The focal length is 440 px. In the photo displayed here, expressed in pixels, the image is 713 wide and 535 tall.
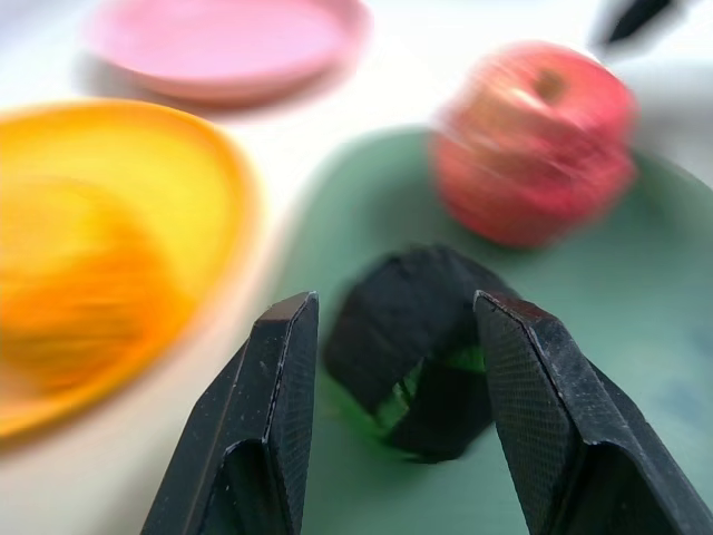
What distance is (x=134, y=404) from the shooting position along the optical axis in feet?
0.518

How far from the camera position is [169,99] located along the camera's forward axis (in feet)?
0.928

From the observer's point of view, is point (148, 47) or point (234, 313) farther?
point (148, 47)

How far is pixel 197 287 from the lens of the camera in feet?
0.609

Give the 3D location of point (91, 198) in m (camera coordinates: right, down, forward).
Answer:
(-0.094, -0.025, 0.154)

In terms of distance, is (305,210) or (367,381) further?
(305,210)

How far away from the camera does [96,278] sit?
144 mm

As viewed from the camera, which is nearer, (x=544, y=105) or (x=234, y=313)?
(x=544, y=105)

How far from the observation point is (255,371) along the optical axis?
7.0 cm

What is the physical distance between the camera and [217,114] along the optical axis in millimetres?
281

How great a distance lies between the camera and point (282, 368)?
0.070 metres

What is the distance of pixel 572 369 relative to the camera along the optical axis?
2.70 inches

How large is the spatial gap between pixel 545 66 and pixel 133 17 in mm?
325

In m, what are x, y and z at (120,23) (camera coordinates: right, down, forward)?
(-0.180, -0.188, 0.331)

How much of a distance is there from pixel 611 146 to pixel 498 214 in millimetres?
46

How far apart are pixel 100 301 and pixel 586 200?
0.178 m

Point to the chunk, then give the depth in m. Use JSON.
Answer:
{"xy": [68, 290], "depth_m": 0.138}

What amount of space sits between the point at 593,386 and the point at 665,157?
22.9 cm
